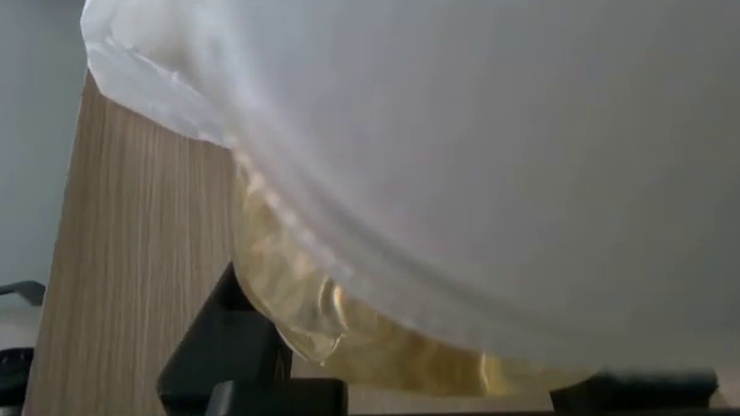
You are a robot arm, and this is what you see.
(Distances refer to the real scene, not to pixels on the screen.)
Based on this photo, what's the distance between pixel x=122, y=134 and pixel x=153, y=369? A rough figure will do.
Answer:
197 mm
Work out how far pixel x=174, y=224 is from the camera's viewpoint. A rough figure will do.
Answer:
304 mm
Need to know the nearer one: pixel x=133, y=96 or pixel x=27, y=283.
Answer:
Pixel x=133, y=96
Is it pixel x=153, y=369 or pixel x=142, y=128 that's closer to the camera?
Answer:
Pixel x=153, y=369
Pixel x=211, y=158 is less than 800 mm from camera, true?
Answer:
Yep
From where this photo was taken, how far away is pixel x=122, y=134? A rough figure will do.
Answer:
333 mm
